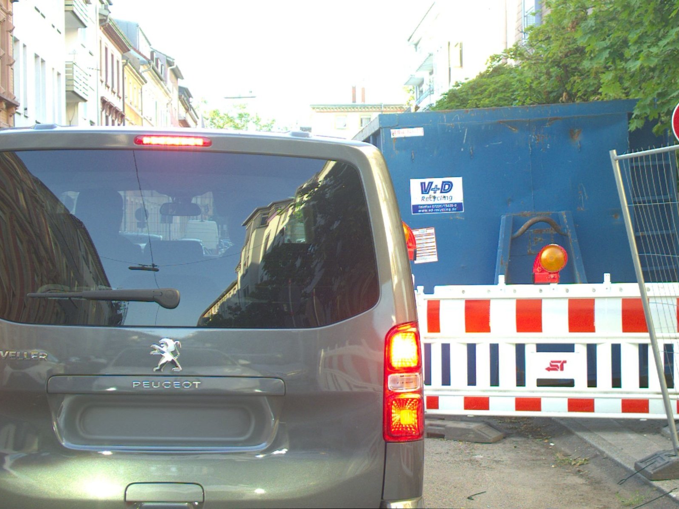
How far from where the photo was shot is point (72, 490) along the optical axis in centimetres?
476

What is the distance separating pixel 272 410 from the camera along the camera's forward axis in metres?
4.85

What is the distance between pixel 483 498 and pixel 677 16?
4846 millimetres

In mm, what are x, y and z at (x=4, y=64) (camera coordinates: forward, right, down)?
(36023, -8293, -4668)

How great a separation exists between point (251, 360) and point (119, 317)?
1.51ft

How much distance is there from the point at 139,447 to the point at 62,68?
42674 millimetres

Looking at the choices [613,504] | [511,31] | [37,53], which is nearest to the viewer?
[613,504]

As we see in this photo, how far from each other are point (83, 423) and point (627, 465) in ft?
18.0

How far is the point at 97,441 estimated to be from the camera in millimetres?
4783

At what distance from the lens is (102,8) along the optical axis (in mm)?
59417

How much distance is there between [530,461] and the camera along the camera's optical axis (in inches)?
405

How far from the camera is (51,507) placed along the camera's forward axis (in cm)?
474

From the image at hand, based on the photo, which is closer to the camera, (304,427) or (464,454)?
(304,427)

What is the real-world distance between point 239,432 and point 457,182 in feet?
25.4

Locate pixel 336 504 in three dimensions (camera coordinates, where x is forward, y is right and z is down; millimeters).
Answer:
(4780, -8, 817)

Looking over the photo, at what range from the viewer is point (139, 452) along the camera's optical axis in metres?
4.78

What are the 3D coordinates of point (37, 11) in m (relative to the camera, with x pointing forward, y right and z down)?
(41.61, -8.64, -6.91)

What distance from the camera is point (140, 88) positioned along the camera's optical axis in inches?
2881

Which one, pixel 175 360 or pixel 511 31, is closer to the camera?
pixel 175 360

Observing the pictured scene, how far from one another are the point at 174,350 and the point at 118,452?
383 millimetres

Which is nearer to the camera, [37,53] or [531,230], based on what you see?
[531,230]

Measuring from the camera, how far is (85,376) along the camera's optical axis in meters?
4.76

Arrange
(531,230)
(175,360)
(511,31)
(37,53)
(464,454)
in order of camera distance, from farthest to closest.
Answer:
(511,31)
(37,53)
(531,230)
(464,454)
(175,360)
